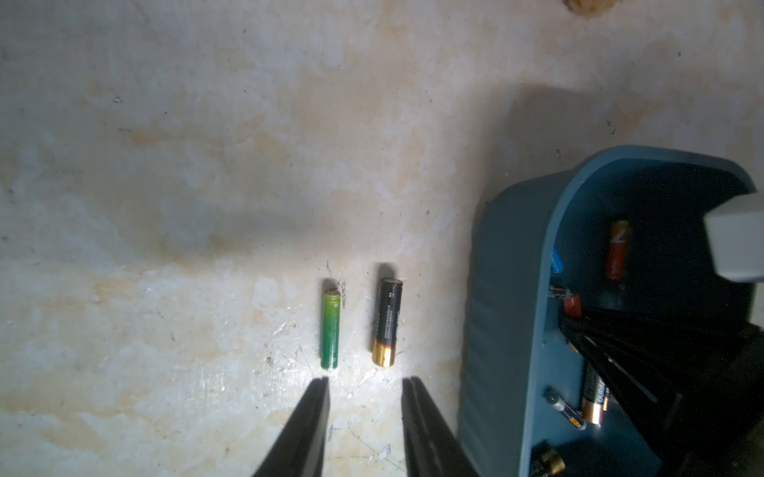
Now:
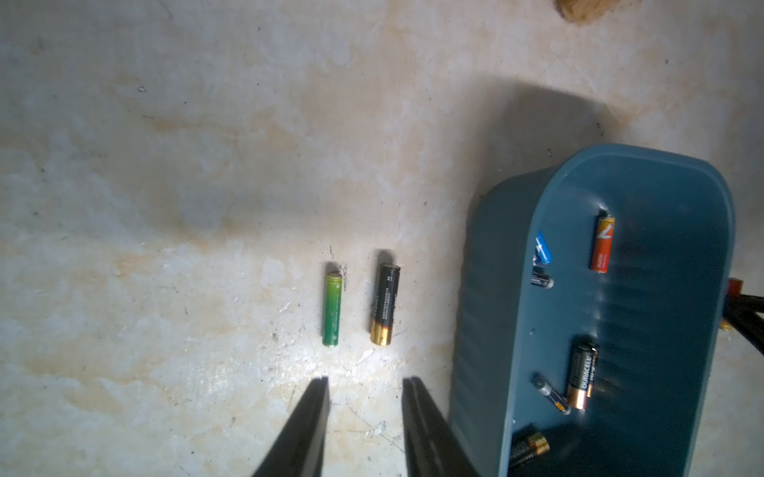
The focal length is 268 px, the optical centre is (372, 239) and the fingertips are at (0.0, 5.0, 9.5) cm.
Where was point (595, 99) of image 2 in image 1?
[605, 96]
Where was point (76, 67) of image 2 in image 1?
[44, 78]
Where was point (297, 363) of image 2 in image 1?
[294, 387]
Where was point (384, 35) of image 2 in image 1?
[379, 34]
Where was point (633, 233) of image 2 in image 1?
[650, 237]
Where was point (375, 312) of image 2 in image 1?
[376, 330]
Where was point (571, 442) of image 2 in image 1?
[587, 458]
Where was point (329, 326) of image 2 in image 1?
[327, 348]
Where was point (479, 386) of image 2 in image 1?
[490, 409]
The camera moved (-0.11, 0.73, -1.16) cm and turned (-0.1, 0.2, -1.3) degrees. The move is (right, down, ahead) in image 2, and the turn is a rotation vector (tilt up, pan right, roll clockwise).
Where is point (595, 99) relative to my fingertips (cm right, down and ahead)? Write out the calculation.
In image 1: (605, 96)
Lens distortion: small
With the camera's turn undone = (605, 96) rotated by (0.1, -0.2, 1.3) degrees = (607, 101)
Parallax in x = 607 − 595 = 12 px
Pixels from centre = 607 − 372 = 235 px
Depth = (focal length × move right − pixels from centre × move ahead) ÷ parallax = (268 × (-0.11) − 235 × (-1.16)) ÷ 12 = (-29.48 − (-272.6)) ÷ 12 = 243.12 ÷ 12 = 20.3 cm
Right of the camera ≈ 17.0 cm
Down from the camera ≈ -10.0 cm
From the fingertips = (right, down, depth) − fingertips = (17.0, -10.0, 20.3) − (0.0, 5.0, 9.5) = (17.0, -15.0, 10.8) cm
Would closing now pinch that exact spot? no
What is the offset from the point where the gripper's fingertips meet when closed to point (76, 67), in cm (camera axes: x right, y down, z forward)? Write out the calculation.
In image 1: (44, 78)
Lens distortion: small
With the camera's turn undone = (44, 78) rotated by (0.1, -0.2, 1.3) degrees = (45, 69)
Parallax in x = 45 − 76 = -31 px
Pixels from centre = 45 − 372 = -327 px
Depth = (focal length × move right − pixels from centre × move ahead) ÷ parallax = (268 × (-0.11) − (-327) × (-1.16)) ÷ (-31) = (-29.48 − 379.32) ÷ (-31) = -408.8 ÷ (-31) = 13.2 cm
Right of the camera ≈ -14.6 cm
Down from the camera ≈ -8.0 cm
From the fingertips = (right, down, depth) − fingertips = (-14.6, -8.0, 13.2) − (0.0, 5.0, 9.5) = (-14.6, -13.0, 3.7) cm
Would closing now pinch that exact spot? no
